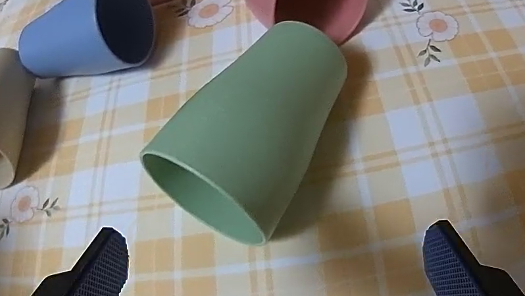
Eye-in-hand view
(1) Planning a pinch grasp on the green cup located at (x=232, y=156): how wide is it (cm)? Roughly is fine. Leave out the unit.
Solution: 6
